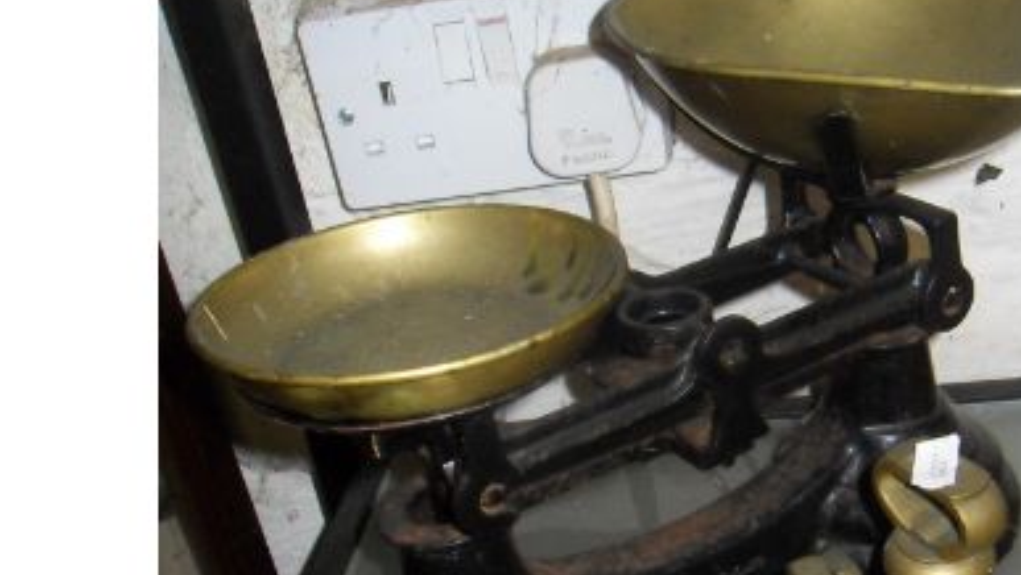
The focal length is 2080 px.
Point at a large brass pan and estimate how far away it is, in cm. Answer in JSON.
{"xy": [410, 312], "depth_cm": 67.8}
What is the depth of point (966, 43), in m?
0.736
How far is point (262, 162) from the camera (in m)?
0.865
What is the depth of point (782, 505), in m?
0.752
